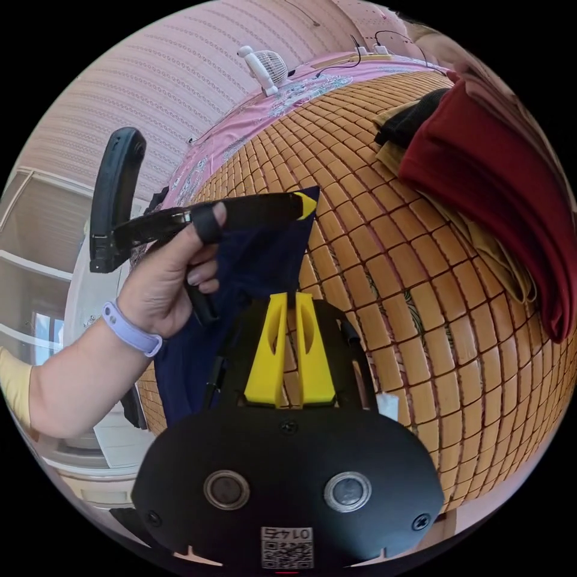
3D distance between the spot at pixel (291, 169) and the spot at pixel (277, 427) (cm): 30.7
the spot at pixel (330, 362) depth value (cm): 7.0
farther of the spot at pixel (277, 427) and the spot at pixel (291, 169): spot at pixel (291, 169)
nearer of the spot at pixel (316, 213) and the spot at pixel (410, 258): spot at pixel (410, 258)
